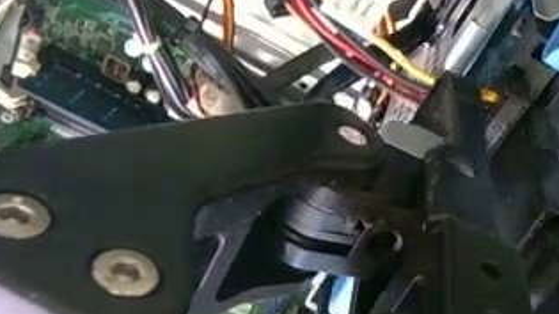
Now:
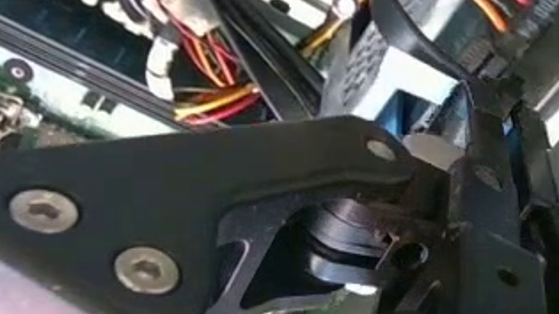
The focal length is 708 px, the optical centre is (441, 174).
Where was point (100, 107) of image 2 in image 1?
hidden
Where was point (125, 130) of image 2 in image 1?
hidden
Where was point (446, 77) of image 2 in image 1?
hidden
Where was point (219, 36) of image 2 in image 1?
hidden
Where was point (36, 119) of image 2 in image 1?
hidden
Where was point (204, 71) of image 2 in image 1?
hidden
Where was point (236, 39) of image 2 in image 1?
hidden
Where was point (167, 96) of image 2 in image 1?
hidden
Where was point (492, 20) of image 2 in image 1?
hidden
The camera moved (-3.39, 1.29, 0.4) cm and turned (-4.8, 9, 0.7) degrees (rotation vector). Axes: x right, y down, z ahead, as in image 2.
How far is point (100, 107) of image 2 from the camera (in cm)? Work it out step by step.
Same point in image 1: hidden, so can't triangulate
Depth by eye ~ 31.4 cm
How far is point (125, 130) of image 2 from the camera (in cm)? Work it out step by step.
Same point in image 1: hidden, so can't triangulate
Depth by eye ~ 32.5 cm
